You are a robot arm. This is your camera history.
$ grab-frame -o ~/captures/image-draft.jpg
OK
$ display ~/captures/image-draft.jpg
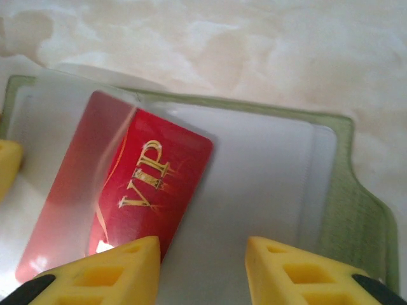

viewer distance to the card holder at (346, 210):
3.7 in
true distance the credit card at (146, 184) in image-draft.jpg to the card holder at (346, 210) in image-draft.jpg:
3.0 in
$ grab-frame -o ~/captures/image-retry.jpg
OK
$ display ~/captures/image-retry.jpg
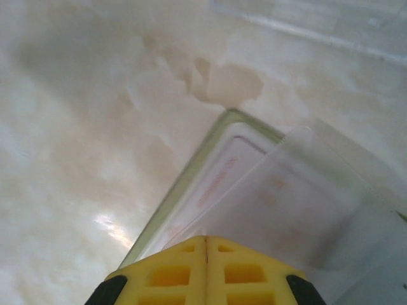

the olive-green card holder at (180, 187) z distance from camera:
5.0 in
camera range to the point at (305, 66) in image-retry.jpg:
4.7 in
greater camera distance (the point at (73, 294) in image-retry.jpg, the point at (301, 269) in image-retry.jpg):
the point at (73, 294) in image-retry.jpg
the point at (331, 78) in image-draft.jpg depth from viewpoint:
3.9 in
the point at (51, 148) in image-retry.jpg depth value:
5.8 in
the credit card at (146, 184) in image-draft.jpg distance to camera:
3.8 in
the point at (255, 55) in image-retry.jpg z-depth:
5.0 in
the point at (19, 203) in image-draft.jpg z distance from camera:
4.7 in
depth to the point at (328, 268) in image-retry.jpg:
4.2 in
